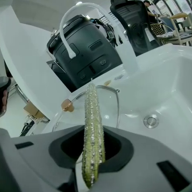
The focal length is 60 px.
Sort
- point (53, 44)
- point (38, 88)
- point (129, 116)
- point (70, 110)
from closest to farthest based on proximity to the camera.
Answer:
point (70, 110) → point (129, 116) → point (38, 88) → point (53, 44)

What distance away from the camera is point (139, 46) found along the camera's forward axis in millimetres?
520

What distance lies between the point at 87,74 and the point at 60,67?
1.976 ft

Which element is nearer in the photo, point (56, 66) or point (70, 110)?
point (70, 110)

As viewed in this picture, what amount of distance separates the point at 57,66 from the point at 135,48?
109.0 cm

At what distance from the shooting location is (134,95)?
24.2 cm

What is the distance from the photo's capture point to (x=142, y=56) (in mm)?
221

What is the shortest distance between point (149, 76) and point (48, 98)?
0.562m

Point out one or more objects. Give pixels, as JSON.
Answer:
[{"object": "lid", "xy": [110, 103]}]

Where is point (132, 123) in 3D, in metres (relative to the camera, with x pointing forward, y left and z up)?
(0.238, -0.156, -0.118)

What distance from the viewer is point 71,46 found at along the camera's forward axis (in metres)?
0.451

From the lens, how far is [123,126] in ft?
0.818

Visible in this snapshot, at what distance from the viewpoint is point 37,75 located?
32.5 cm

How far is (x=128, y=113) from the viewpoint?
267 millimetres

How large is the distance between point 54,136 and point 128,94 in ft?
0.896

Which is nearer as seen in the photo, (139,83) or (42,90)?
(139,83)

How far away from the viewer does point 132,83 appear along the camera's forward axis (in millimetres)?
227

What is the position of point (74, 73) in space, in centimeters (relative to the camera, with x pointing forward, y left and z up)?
(58.7, 21.3, 23.1)
